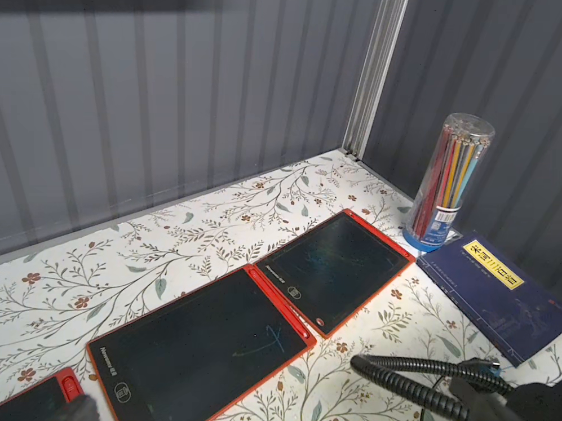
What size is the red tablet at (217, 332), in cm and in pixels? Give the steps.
True size ≈ 21.9 cm
Edge pixels: (111, 409), (275, 291)
Size in the image = √((275 - 111)² + (409 - 291)²) = 202 px
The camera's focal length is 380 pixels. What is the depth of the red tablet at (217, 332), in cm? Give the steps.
Distance = focal length · true size / size in the image = 380 · 21.9 / 202 = 41.2 cm
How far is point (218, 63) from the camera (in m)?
0.570
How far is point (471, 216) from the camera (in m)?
0.717
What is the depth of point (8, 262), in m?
0.477
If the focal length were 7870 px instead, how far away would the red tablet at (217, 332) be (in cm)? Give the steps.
Distance = focal length · true size / size in the image = 7870 · 21.9 / 202 = 853.2 cm
